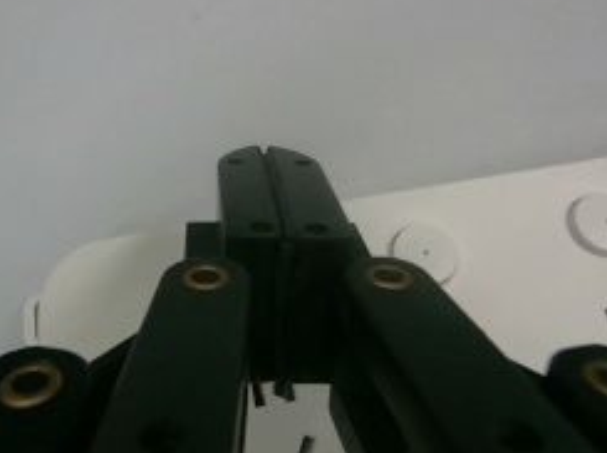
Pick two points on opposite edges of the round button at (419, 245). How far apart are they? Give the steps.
True size ≈ 1.4 cm
Edge pixels: (398, 235), (456, 264)
Apparent size = √((456 - 398)² + (264 - 235)²) = 65 px
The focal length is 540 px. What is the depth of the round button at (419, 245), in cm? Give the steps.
Distance = focal length × true size / apparent size = 540 × 1.4 / 65 = 11.6 cm
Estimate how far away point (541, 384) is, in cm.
6.3
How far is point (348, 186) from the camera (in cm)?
16.4
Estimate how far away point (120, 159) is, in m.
0.172
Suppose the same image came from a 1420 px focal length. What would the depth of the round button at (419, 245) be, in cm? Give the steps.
Distance = focal length × true size / apparent size = 1420 × 1.4 / 65 = 30.6 cm
